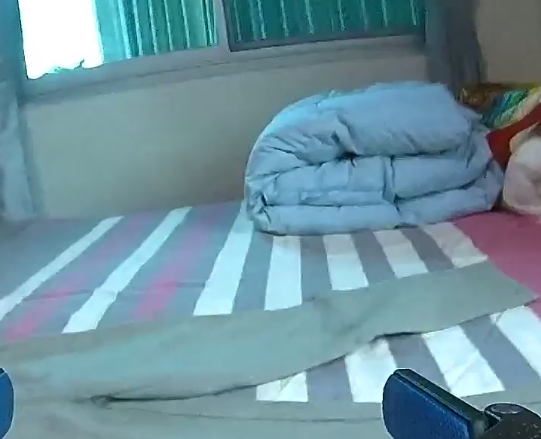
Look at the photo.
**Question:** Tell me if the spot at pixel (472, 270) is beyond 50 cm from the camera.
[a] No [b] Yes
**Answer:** b

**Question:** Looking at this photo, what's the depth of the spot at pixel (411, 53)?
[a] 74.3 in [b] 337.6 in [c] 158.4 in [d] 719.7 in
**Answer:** a

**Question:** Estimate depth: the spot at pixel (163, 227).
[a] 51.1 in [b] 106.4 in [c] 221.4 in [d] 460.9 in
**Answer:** a

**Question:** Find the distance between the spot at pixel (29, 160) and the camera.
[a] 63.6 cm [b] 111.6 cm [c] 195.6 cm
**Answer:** c

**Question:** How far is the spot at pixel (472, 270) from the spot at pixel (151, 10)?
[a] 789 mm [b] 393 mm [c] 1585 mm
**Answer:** c

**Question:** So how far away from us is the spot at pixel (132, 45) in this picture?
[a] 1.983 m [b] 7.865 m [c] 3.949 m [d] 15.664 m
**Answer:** a

